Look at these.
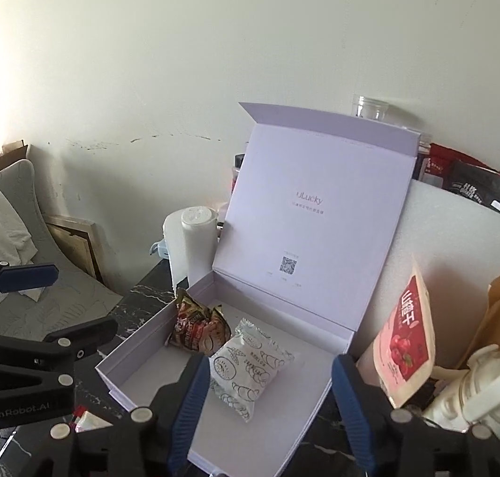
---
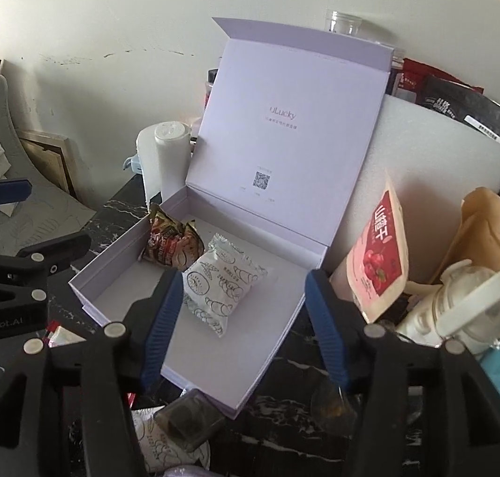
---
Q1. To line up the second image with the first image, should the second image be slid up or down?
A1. down

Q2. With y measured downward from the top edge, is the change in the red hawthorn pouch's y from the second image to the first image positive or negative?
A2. positive

